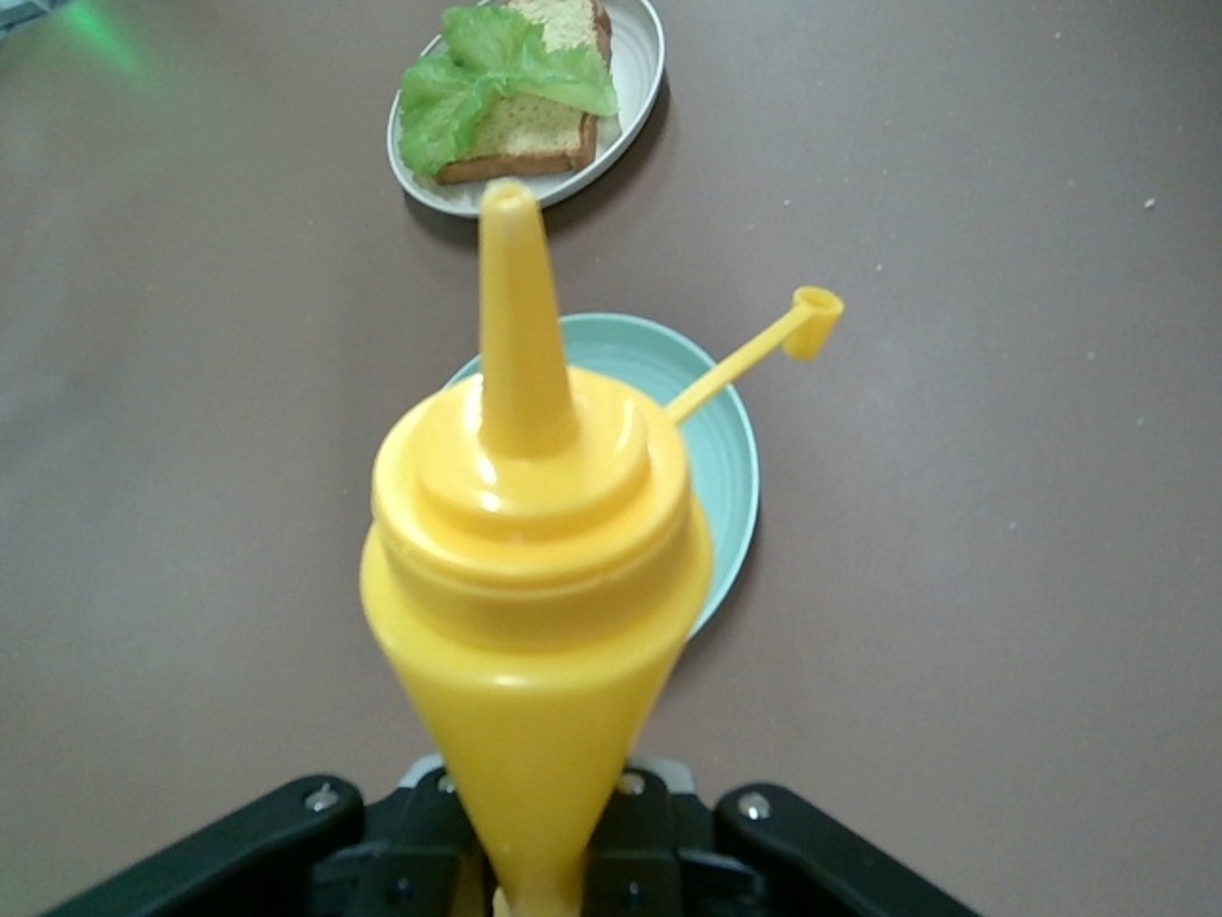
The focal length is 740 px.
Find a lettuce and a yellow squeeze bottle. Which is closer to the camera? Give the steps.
Lettuce: pixel (499, 58), depth ≈ 47.5 cm
Yellow squeeze bottle: pixel (537, 564), depth ≈ 7.6 cm
Comparison: 7.6 < 47.5
Closer: yellow squeeze bottle
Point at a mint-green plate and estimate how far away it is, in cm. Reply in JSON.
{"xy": [638, 352], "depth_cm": 39.5}
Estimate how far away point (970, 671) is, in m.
0.31
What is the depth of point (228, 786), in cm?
40.6
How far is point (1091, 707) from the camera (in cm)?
29.1
